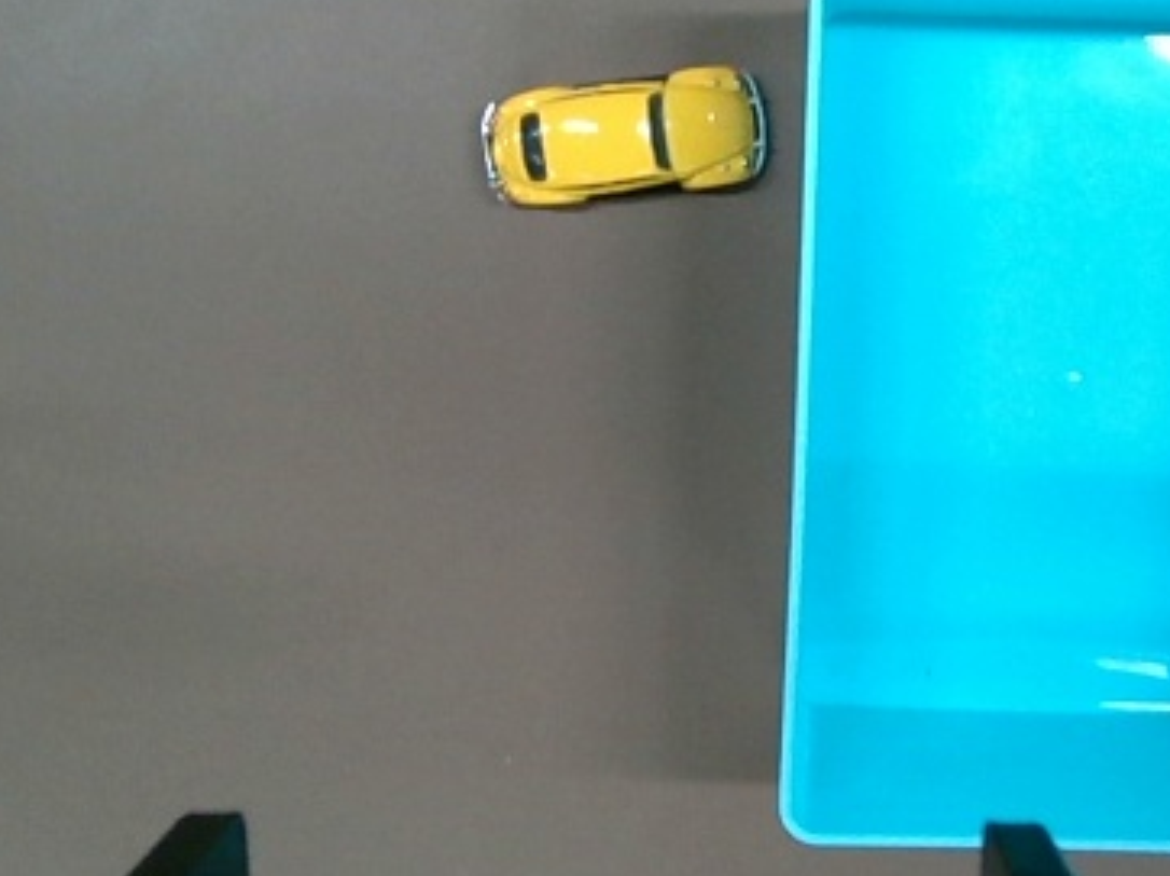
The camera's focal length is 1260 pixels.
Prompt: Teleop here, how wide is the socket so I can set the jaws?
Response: This photo doesn't show any socket.

